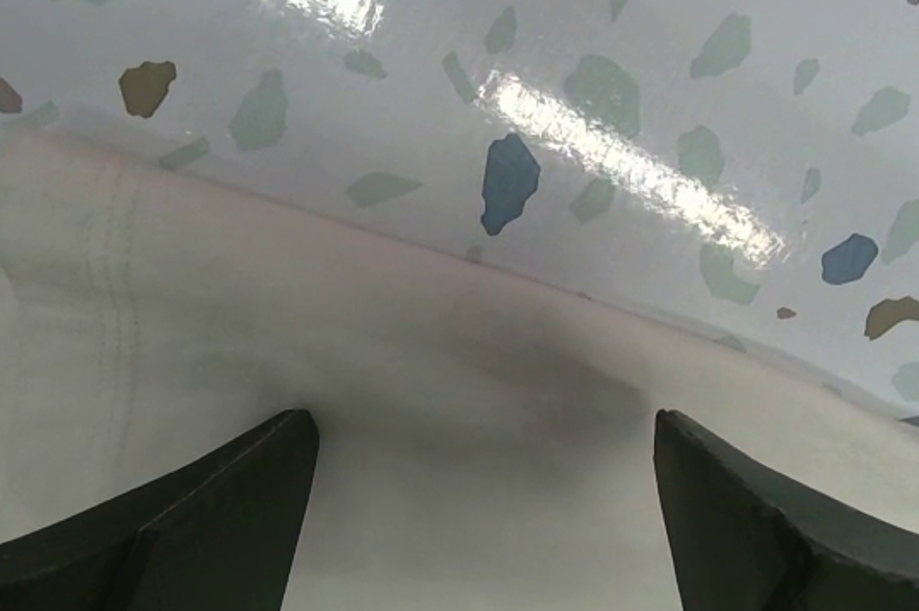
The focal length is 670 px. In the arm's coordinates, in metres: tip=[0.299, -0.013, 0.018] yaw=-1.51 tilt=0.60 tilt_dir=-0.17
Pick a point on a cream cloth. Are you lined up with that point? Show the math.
Cream cloth: pixel (482, 565)
Where the gripper would land if lowered vertically: (477, 408)
Offset right in the picture ≈ 0.000 m
Offset up in the picture ≈ -0.044 m
Picture right, in the arm's axes = (cos(yaw), sin(yaw)) = (cos(-1.51), sin(-1.51)) = (0.061, -0.998)
Picture up, in the arm's axes = (-sin(yaw), cos(yaw)) = (0.998, 0.061)
Move = offset right · picture right + offset up · picture up = 0.000 · (0.061, -0.998) + (-0.044) · (0.998, 0.061) = (-0.044, -0.003) m
Target = tip + move = (0.299, -0.013) + (-0.044, -0.003) = (0.255, -0.016) m
Distance to move = √((-0.044)² + (-0.003)²) = 0.044 m
Lined up (within 0.02 m)? 0.044 ≥ 0.02, so no
